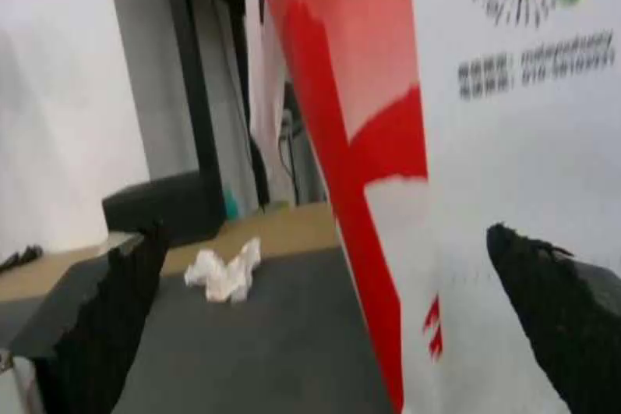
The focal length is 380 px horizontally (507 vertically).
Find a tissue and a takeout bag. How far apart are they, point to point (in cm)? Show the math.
Tissue: pixel (225, 273), depth ≈ 50.4 cm
Takeout bag: pixel (481, 149), depth ≈ 15.9 cm
Difference across the image ≈ 18.2 cm
Depth difference = 50.4 − 15.9 = 34.5 cm
Distance = √(difference across the image² + depth difference²) = √(18.2² + 34.5²) = 39.0 cm
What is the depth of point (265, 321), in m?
0.422
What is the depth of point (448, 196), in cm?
16.5
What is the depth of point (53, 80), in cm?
85.1
